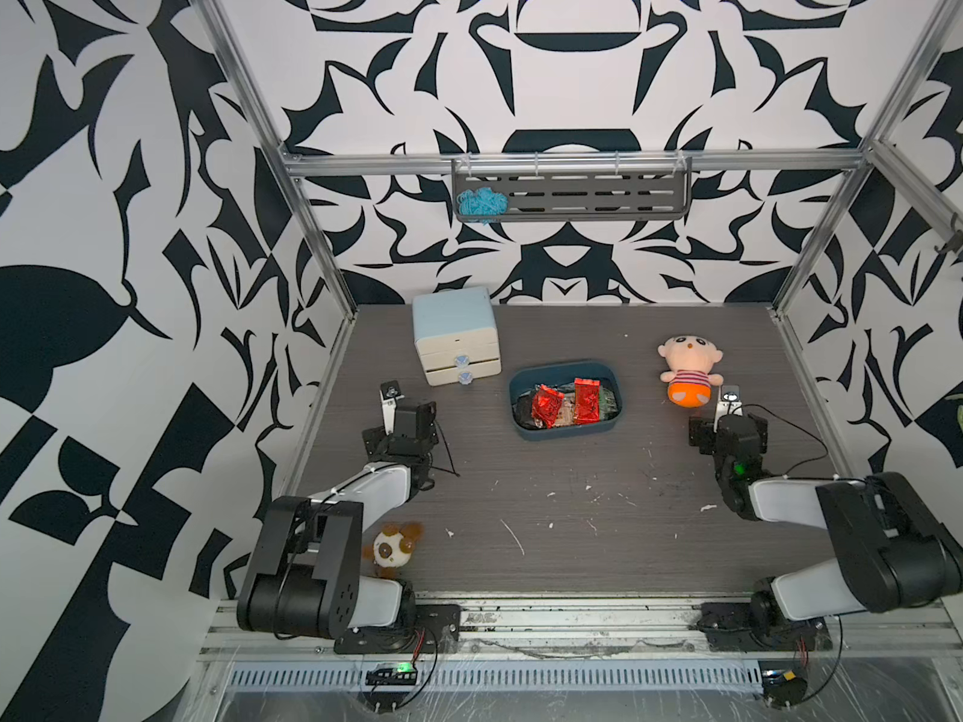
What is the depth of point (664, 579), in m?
0.806
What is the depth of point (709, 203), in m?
1.029
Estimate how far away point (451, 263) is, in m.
1.159
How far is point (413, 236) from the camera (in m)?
1.100
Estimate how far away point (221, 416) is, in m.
0.803
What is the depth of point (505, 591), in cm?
79.5
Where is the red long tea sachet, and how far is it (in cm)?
(587, 392), 99.3 cm
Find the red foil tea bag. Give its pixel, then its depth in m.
(547, 403), 0.946 m
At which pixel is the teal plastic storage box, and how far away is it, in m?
(523, 378), 1.012 m
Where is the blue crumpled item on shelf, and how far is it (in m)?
(484, 203), 0.920 m
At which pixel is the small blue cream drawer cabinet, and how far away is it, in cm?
(455, 334), 96.7 cm
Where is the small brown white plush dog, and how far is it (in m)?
(392, 549), 0.802 m
